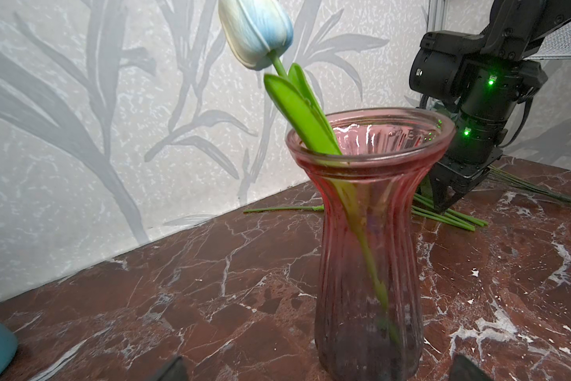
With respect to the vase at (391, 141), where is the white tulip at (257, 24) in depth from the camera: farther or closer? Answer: closer
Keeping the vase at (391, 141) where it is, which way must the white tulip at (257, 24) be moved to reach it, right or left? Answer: right
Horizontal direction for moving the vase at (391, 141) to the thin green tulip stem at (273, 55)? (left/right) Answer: left
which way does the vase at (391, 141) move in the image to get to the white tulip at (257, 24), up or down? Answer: up
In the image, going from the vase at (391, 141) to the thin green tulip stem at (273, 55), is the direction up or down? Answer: up
